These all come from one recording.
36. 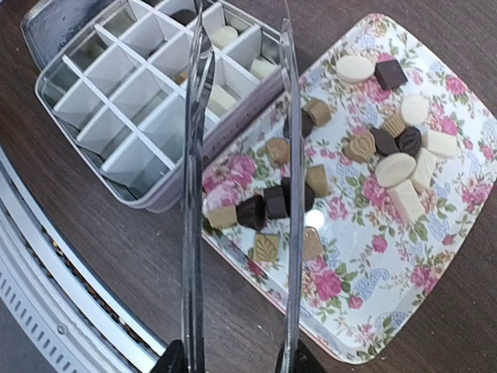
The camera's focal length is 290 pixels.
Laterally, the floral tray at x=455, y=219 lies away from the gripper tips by twenty-one centimetres right.
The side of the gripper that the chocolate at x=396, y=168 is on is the right.
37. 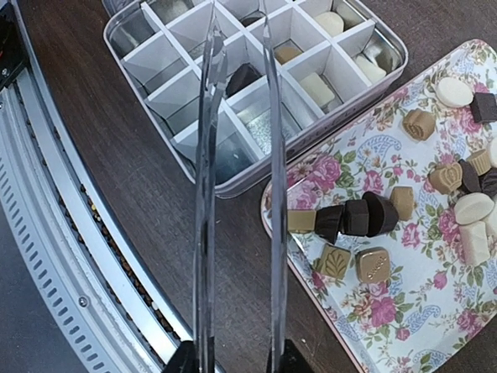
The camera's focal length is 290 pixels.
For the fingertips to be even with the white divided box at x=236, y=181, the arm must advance ten centimetres.
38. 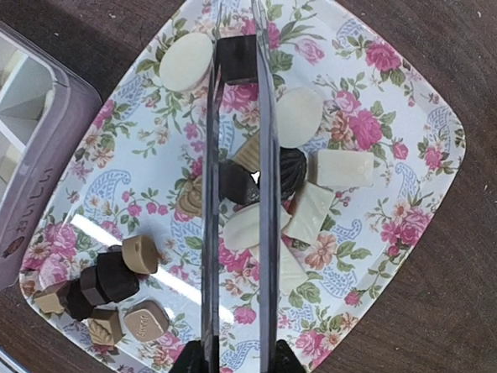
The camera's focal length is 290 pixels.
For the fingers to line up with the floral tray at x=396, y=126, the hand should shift eleven centimetres right.
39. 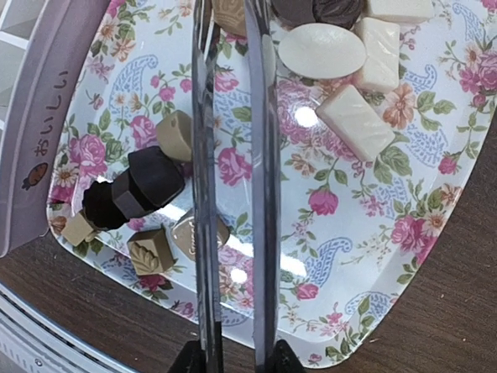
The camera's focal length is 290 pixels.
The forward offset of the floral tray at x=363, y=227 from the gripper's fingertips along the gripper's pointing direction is six centimetres.
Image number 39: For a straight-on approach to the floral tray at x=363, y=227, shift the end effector seven centimetres right and two centimetres up.
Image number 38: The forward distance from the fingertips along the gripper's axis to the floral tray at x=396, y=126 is eleven centimetres.
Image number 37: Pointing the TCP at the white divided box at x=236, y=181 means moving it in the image up.
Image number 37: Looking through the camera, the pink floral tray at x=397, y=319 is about nineteen centimetres away.
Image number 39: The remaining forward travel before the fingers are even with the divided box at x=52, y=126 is eight centimetres.
